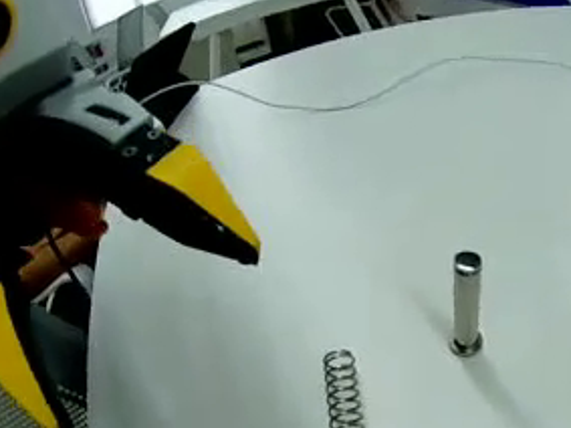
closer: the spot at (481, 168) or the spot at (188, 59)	the spot at (481, 168)
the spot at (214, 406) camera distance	8.1 inches
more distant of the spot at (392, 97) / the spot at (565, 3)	the spot at (565, 3)
